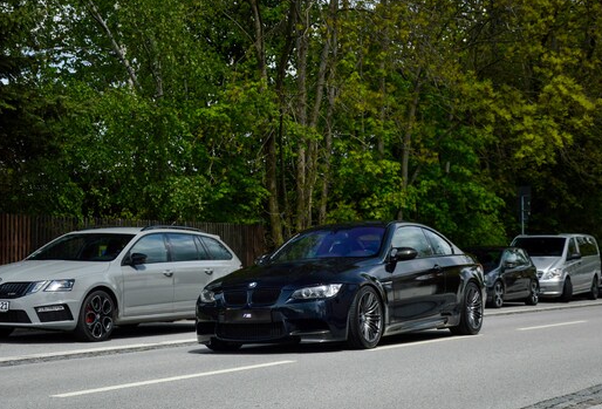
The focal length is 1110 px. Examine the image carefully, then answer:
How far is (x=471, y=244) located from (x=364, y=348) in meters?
22.0

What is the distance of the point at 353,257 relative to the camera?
13.8 meters

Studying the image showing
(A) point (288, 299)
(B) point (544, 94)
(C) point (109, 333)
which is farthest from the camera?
(B) point (544, 94)

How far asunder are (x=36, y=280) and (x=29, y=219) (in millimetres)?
8073

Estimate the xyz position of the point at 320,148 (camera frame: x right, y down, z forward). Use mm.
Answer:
(536, -1558, 30787)

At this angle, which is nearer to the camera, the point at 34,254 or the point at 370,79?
the point at 34,254

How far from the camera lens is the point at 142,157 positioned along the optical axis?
24.7 metres

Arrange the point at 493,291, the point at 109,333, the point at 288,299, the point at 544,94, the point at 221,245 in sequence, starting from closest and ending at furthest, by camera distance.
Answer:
the point at 288,299 → the point at 109,333 → the point at 221,245 → the point at 493,291 → the point at 544,94

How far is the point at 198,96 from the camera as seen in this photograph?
31.0 m

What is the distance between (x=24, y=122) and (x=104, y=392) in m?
11.3

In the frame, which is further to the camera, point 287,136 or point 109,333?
point 287,136

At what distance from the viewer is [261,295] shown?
1261 centimetres

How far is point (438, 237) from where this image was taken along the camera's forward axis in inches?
621

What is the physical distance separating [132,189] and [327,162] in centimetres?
663

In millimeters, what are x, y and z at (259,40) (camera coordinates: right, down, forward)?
(-1057, -4167, 28281)

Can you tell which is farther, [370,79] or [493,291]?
[370,79]

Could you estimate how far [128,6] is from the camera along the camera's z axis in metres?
26.7

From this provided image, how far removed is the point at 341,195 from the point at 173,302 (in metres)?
15.5

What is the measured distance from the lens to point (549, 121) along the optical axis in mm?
31629

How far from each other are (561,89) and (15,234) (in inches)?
638

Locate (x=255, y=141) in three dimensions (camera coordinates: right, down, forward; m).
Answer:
(-1.20, -1.68, 29.59)

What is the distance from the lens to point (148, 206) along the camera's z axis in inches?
1002

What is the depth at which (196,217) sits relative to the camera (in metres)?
27.4
